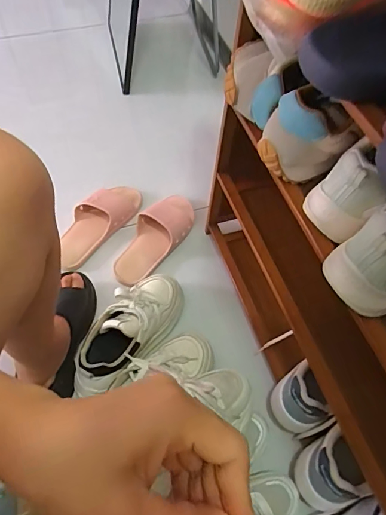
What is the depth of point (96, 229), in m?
0.799
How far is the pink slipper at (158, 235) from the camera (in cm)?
81.9
